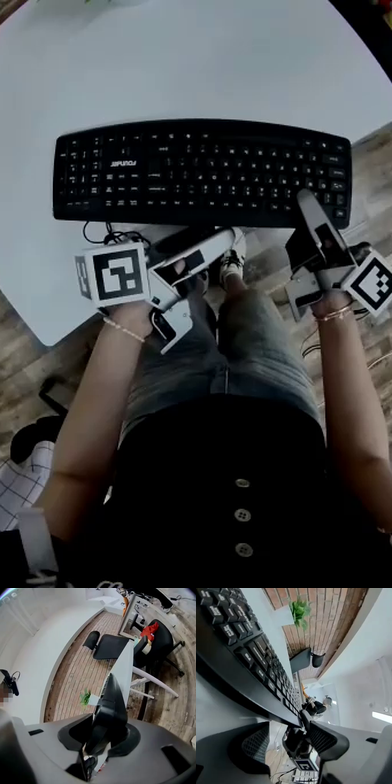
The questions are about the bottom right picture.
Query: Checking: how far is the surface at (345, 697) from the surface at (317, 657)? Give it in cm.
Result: 273.2 cm
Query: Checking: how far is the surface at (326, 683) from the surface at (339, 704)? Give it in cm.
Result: 107.6 cm
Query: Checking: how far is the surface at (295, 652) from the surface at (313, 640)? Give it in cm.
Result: 28.9 cm
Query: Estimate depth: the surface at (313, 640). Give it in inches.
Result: 28.2 in
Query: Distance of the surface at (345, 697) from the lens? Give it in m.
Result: 2.577 m
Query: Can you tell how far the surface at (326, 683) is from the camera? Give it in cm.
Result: 292.6 cm
